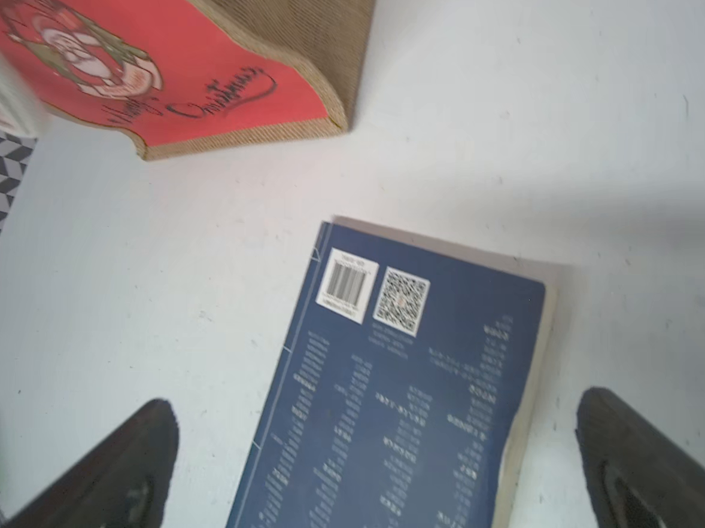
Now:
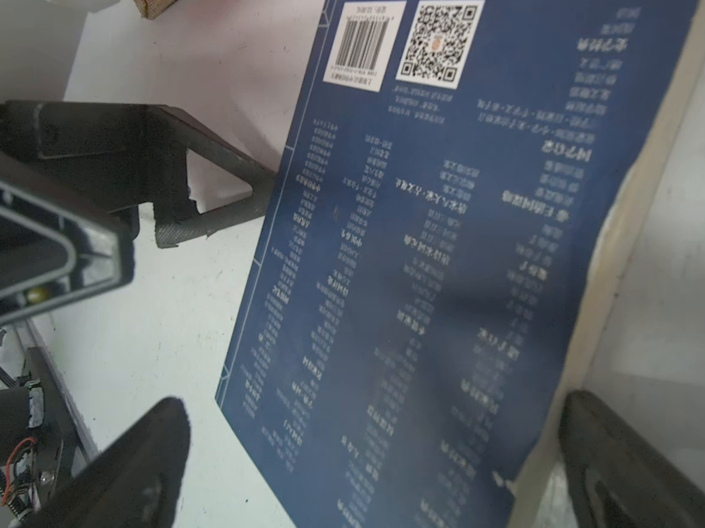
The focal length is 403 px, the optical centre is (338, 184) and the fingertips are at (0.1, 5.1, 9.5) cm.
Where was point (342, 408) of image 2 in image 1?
out of view
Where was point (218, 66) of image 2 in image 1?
[214, 228]
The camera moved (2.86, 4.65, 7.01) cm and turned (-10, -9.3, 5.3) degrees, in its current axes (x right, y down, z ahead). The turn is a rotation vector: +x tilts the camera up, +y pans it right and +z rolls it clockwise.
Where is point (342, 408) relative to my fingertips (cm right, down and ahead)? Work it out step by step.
Same point in image 1: out of view, so can't triangulate
Depth by eye ≈ 12.8 cm
Right of the camera ≈ 0.1 cm
Down from the camera ≈ 6.6 cm
From the fingertips = (right, down, depth) − fingertips = (0.1, 6.6, 12.8) − (0.1, 5.1, 9.5) = (0.0, 1.5, 3.3) cm
Between the fingers? no
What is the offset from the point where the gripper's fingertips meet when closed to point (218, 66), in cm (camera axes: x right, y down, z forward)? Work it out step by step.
Same point in image 1: (214, 228)
Lens distortion: small, but non-square pixels can throw off triangulation
Depth by eye ≈ 22.7 cm
Right of the camera ≈ -6.8 cm
Down from the camera ≈ -6.2 cm
From the fingertips = (right, down, depth) − fingertips = (-6.8, -6.2, 22.7) − (0.1, 5.1, 9.5) = (-6.9, -11.3, 13.2) cm
Between the fingers? no
